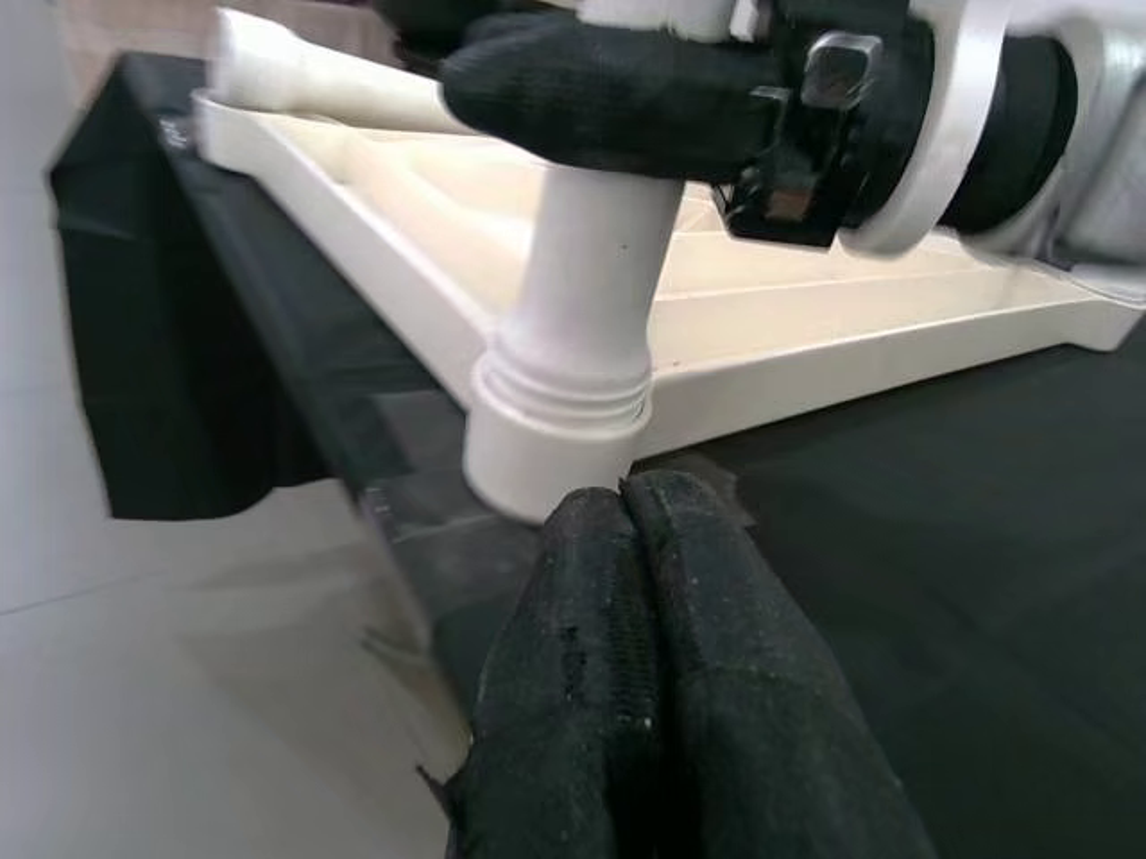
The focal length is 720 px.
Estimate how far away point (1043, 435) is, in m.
0.331
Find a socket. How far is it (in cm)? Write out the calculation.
Position in the image: (555, 410)
Opposite edges: (489, 335), (651, 358)
Span in pixels = sqrt((651 - 489)**2 + (358 - 335)**2) = 164 px
True span ~ 4.5 cm
Distance from the camera = focal length * true span / span in pixels = 720 * 4.5 / 164 = 19.8 cm
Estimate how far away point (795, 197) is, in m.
0.141
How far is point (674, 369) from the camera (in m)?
0.229
